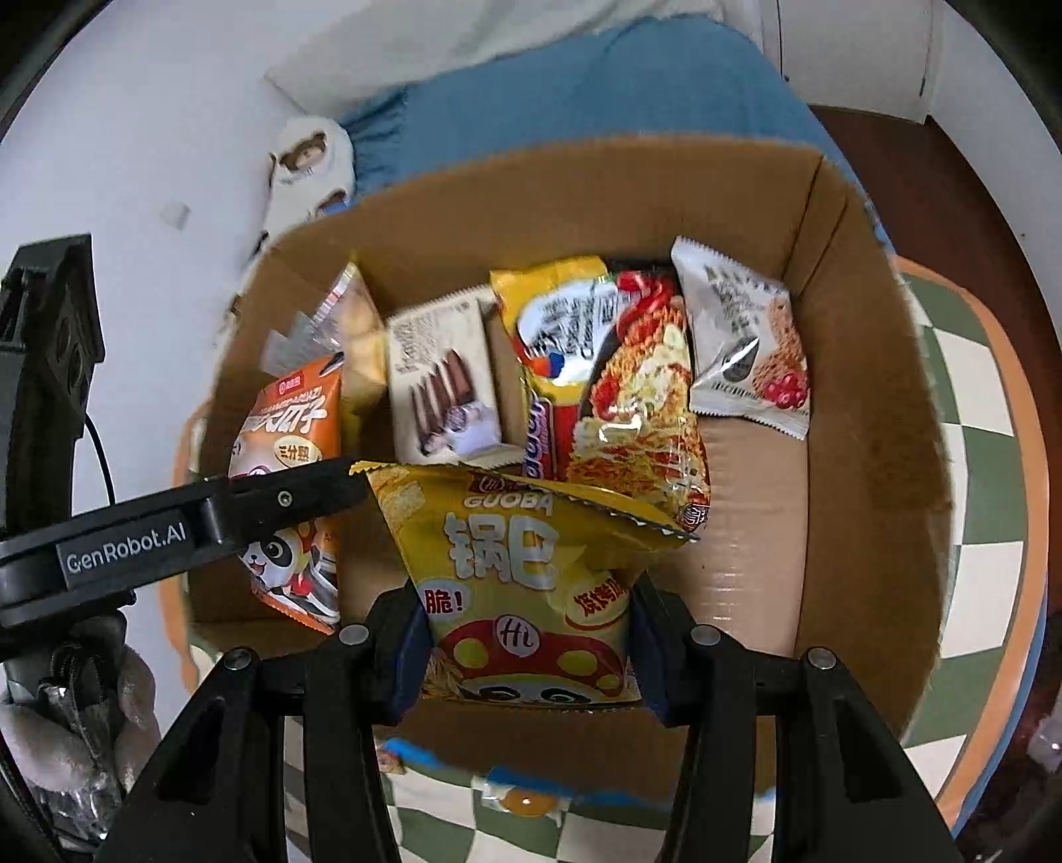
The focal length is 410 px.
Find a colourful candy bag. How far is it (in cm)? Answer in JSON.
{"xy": [599, 340], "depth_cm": 21.1}
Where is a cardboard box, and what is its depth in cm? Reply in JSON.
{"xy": [824, 544], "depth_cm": 17.9}
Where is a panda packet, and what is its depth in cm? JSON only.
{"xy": [522, 570], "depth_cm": 9.4}
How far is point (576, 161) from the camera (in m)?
0.17
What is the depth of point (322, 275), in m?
0.26
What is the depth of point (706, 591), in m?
0.21
